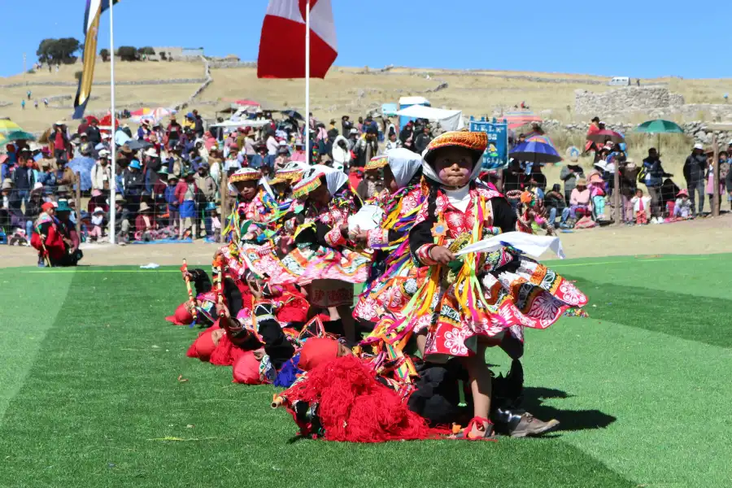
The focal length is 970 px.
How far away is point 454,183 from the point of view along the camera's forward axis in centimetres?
552

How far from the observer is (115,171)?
2430 cm

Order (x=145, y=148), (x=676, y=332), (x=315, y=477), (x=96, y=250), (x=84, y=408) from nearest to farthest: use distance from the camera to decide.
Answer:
(x=315, y=477)
(x=84, y=408)
(x=676, y=332)
(x=96, y=250)
(x=145, y=148)

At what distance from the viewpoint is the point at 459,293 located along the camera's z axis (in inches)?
208

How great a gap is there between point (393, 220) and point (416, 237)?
44 centimetres

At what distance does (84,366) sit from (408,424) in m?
3.52

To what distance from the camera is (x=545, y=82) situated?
7994cm

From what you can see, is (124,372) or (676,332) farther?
(676,332)

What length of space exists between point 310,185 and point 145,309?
458 cm

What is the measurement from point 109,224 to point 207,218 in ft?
7.51

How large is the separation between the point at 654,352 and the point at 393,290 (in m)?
3.33

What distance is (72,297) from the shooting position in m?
13.0

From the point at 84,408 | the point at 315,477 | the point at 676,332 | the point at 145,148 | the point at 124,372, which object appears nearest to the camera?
the point at 315,477

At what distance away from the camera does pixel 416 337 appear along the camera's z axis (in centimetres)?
586

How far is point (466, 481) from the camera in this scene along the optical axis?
14.5ft

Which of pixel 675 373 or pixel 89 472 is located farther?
pixel 675 373

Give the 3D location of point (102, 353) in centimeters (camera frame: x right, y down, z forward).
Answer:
(-231, 96, 852)

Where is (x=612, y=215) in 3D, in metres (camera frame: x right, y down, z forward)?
(6.00, -0.70, 23.58)

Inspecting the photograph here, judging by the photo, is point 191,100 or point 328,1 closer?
point 328,1

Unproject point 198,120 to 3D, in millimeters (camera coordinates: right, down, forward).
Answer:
(-5975, -4405, 34656)

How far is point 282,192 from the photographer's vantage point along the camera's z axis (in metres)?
9.50

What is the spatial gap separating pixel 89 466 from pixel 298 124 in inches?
1190

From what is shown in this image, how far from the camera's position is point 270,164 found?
25547 millimetres
